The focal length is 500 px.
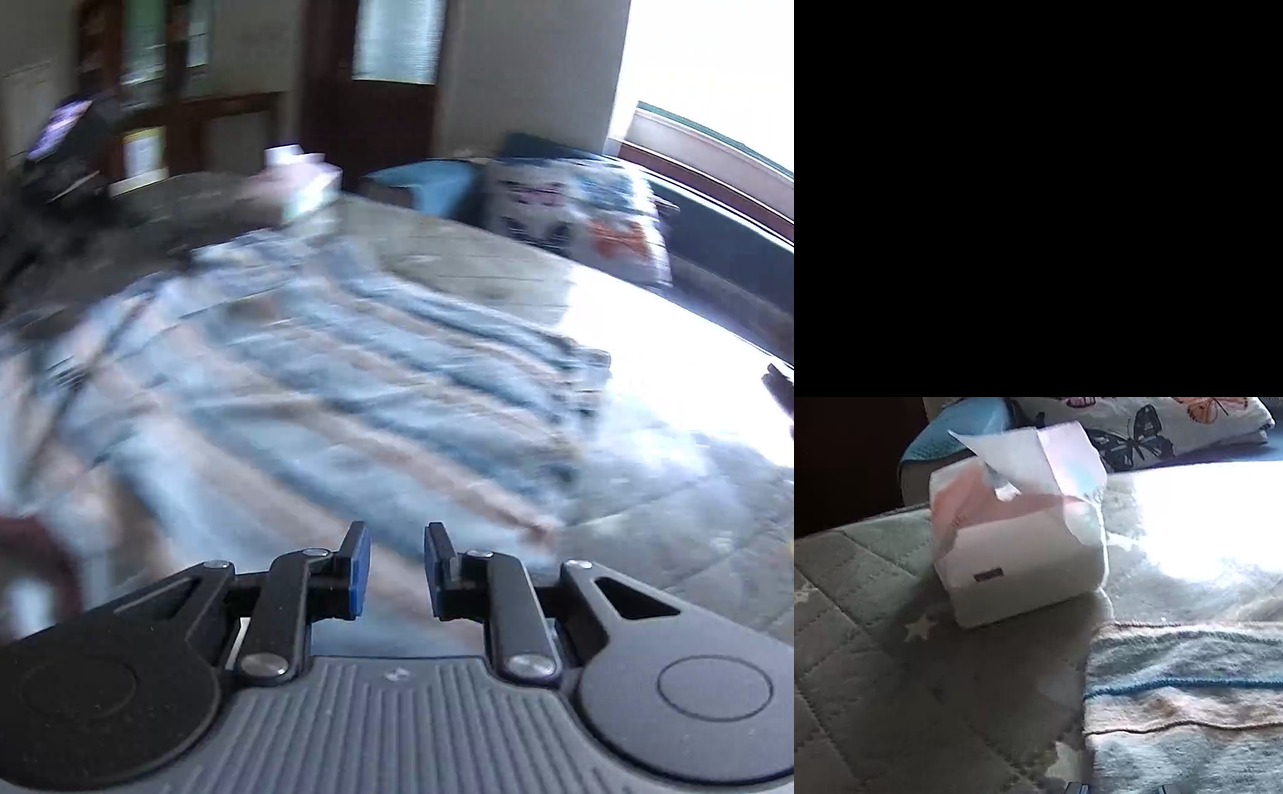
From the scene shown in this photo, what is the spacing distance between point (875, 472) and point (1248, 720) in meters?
2.108

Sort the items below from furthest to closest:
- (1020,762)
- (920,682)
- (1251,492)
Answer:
(1251,492) → (920,682) → (1020,762)

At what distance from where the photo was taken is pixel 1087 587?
276 mm

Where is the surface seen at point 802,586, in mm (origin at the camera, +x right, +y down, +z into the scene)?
(-195, -13, 379)

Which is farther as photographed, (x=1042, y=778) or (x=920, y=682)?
(x=920, y=682)

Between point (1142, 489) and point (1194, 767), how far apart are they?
10.46 inches

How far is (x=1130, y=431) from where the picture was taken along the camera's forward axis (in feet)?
4.063

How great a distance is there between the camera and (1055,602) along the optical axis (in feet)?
0.916

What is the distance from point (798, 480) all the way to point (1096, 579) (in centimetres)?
221.4

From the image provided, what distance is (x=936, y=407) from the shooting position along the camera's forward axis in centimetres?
178.1

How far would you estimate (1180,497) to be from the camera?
0.363m

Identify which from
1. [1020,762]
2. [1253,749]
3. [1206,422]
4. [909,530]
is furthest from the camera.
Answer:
[1206,422]

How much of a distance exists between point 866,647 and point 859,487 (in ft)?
6.546

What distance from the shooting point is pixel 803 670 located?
0.285m

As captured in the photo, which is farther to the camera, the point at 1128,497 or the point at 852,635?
the point at 1128,497

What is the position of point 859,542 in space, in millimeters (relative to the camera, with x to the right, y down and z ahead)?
(-158, -50, 418)

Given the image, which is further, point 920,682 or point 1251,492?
point 1251,492

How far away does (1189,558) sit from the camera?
29.5 centimetres

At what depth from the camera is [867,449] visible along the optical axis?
6.542ft

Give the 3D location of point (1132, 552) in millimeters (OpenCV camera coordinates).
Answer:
(59, -28, 312)

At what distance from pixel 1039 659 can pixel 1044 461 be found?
3.91 inches

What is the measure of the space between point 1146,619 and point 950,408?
1287 mm

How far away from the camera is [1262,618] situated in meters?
0.237
